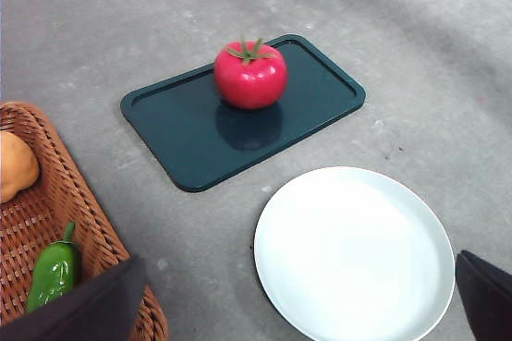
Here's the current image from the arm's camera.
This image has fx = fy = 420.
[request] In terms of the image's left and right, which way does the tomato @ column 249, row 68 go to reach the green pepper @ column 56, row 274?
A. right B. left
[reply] B
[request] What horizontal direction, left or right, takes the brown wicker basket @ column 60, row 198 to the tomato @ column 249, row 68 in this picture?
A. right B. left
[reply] A
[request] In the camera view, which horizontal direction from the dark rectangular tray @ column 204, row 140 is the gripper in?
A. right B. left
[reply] A
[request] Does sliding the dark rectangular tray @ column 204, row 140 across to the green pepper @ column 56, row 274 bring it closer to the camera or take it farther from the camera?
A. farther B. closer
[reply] B
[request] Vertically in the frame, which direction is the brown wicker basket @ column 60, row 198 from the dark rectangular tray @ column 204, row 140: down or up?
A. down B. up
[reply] A
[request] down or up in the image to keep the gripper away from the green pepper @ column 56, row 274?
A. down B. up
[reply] B
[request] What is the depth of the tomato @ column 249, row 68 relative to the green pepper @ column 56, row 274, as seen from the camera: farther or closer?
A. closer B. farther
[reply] B
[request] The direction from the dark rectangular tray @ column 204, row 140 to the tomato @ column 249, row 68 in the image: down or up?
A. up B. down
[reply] A
